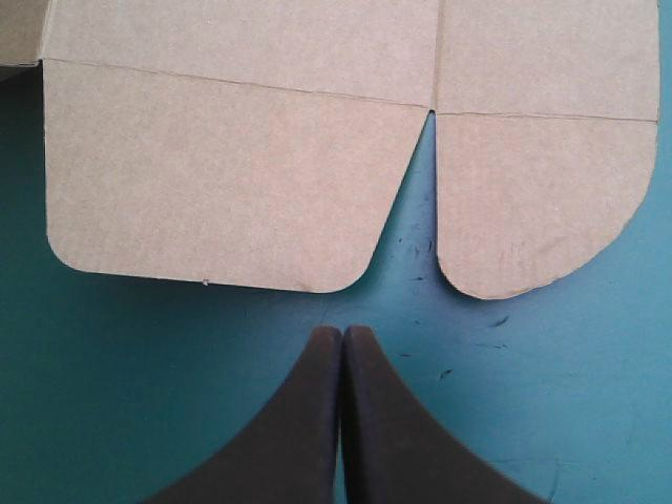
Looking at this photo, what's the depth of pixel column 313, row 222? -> Depth: 21.2 cm.
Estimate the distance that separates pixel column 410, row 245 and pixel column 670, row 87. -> They're about 13.4 cm apart.
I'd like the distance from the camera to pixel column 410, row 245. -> I'd say 23.6 cm.
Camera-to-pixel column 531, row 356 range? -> I'd estimate 21.9 cm.
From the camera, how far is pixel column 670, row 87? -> It's 23.2 cm away.
